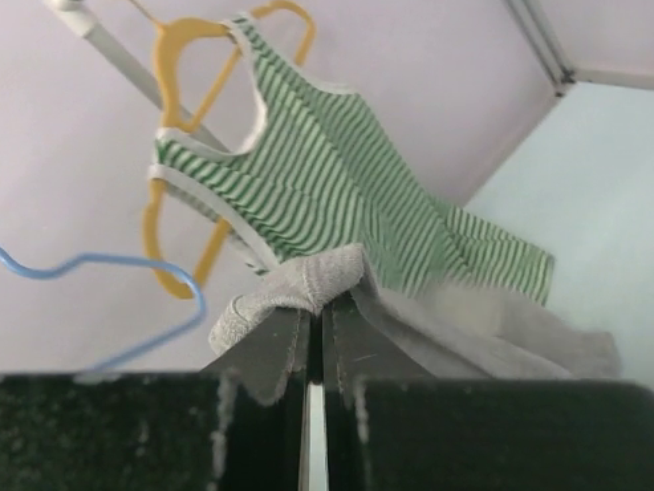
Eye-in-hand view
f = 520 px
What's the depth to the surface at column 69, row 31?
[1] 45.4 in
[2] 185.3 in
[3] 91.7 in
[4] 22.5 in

4

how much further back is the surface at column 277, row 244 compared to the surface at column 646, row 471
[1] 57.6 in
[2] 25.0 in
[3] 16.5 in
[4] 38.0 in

3

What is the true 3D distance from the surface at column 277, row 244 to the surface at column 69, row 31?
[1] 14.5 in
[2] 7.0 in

1

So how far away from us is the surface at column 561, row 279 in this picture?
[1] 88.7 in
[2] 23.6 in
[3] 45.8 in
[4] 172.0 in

2

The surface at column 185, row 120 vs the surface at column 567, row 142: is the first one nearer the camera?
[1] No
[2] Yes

2

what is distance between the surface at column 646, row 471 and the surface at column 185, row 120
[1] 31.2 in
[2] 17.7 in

2

